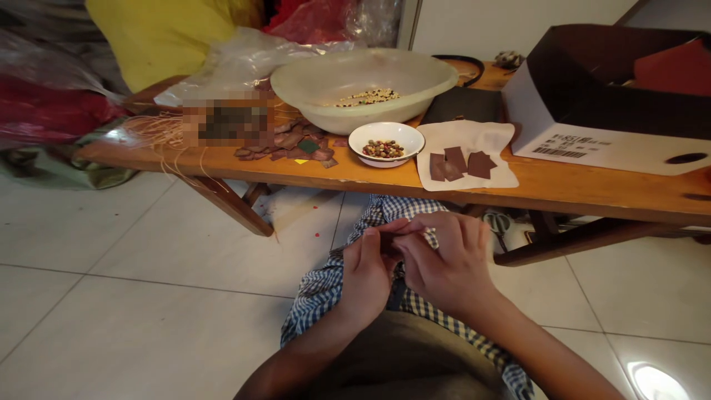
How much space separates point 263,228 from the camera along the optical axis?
0.62 meters

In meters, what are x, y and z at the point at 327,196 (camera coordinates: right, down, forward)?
(-0.146, -0.034, 0.770)

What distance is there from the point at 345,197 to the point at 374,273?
621 millimetres

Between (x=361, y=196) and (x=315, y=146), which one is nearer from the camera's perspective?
(x=315, y=146)

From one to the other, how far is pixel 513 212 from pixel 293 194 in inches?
36.90

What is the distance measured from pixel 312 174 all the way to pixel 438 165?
20.0 centimetres

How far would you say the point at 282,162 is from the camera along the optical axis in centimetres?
29.9

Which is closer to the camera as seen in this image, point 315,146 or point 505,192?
point 505,192

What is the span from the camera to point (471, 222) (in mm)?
140

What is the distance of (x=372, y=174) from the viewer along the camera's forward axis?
27.8cm

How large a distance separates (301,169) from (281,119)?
184 millimetres

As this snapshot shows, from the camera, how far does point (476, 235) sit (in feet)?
0.47

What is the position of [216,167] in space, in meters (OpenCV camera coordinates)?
(-0.248, -0.079, 0.301)

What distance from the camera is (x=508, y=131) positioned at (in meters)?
0.27

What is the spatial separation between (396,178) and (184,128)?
45.0 centimetres

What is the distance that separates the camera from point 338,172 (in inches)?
11.13

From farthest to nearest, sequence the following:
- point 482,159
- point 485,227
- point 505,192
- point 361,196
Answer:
point 361,196, point 482,159, point 505,192, point 485,227

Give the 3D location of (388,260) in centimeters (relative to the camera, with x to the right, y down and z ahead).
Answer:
(3.2, 8.9, 20.2)

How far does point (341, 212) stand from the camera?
0.73 meters

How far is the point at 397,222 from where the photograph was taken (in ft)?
0.64

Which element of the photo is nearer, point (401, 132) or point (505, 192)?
point (505, 192)

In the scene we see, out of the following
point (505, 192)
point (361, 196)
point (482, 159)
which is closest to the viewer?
point (505, 192)

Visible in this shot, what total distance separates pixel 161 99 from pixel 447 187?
67.5 cm
